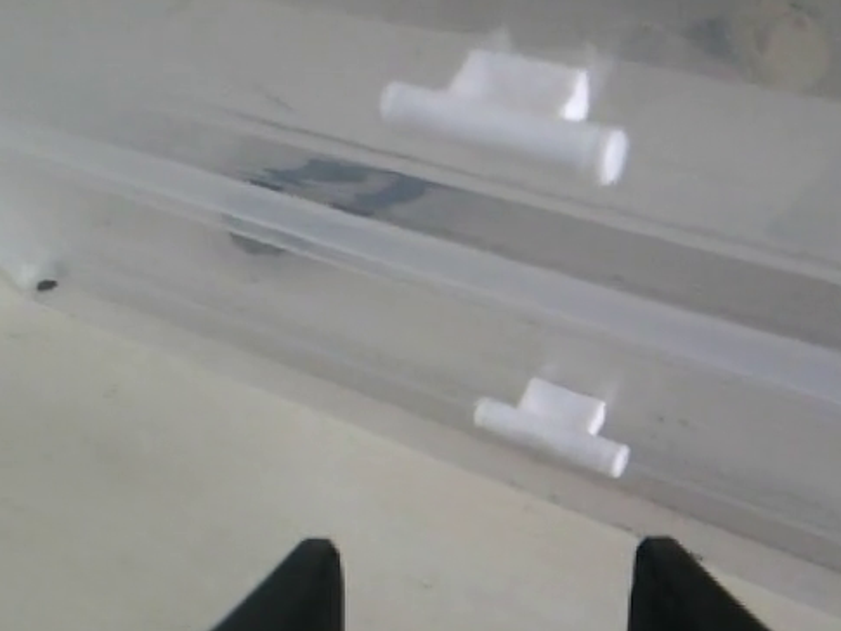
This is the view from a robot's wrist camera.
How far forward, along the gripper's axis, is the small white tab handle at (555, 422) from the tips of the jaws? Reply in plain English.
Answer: The approach depth from the fingertips to the small white tab handle at (555, 422) is about 0.043 m.
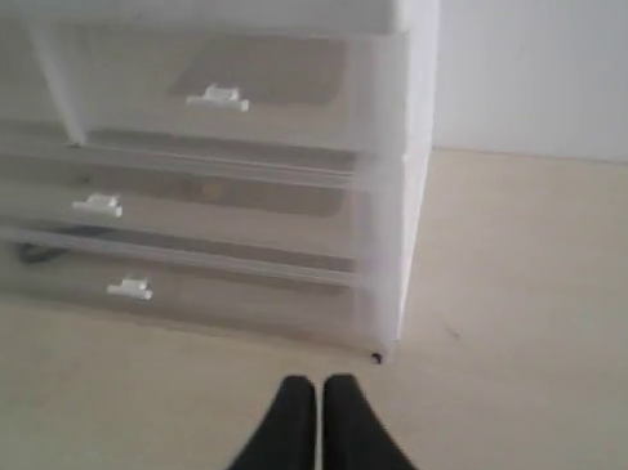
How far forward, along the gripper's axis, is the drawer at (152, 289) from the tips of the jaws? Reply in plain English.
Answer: The approach depth from the fingertips to the drawer at (152, 289) is about 0.301 m.
